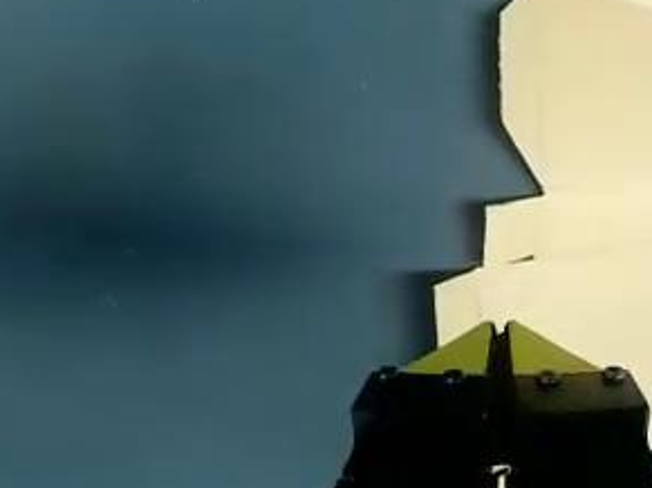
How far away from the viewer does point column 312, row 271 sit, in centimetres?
Approximately 23.8 cm.
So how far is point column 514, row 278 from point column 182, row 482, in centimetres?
~23.0 cm
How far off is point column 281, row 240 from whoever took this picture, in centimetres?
I'd say 23.4 cm.
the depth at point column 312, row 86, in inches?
Point column 312, row 86 sits about 8.9 in away.
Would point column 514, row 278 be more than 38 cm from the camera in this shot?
no
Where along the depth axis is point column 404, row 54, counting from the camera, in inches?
Roughly 9.2 in from the viewpoint.
